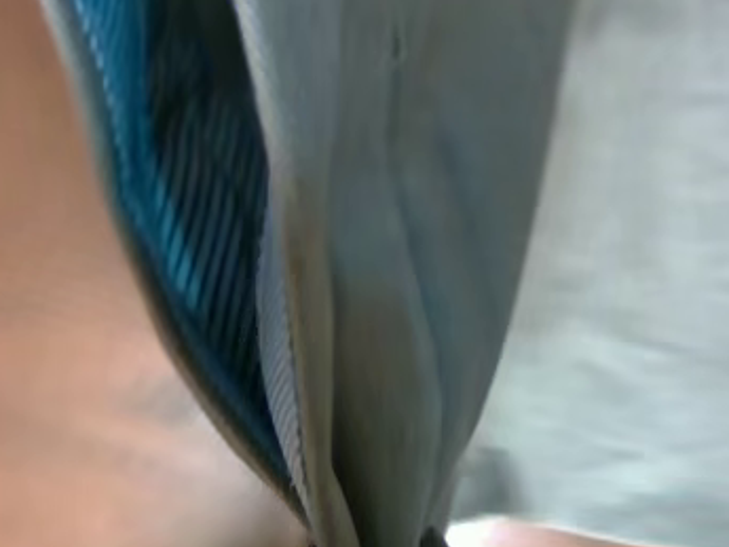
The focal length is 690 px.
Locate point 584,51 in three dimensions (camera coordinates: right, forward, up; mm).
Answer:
(92, 291, 92)

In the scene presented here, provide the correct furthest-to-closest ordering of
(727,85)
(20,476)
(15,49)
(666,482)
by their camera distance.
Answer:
(20,476) > (666,482) > (15,49) > (727,85)

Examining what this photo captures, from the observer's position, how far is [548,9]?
11.23 inches

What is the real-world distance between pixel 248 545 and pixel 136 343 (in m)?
0.125

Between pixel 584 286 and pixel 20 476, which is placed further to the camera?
pixel 20 476

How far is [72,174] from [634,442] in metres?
0.296

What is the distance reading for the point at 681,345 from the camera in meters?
0.316

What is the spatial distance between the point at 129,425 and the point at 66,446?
0.125 ft

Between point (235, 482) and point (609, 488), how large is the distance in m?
0.192

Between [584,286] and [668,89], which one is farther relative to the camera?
[584,286]

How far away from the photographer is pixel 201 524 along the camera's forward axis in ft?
1.187

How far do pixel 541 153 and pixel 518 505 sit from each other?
17.7 cm

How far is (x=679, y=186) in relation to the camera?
0.300 meters

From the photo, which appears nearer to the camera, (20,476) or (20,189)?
(20,189)

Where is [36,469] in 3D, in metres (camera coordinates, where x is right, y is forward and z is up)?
(-0.174, 0.361, -0.105)

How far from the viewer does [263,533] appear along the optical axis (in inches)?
14.18

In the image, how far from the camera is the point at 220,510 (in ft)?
1.177

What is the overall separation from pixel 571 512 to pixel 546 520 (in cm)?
1.4

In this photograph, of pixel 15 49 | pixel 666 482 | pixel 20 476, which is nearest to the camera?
pixel 15 49

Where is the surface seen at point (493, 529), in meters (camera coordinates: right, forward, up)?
(0.068, 0.350, -0.134)

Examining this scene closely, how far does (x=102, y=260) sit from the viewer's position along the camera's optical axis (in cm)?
33.0

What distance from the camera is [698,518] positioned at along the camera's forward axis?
0.339m

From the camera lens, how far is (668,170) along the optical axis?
0.982ft
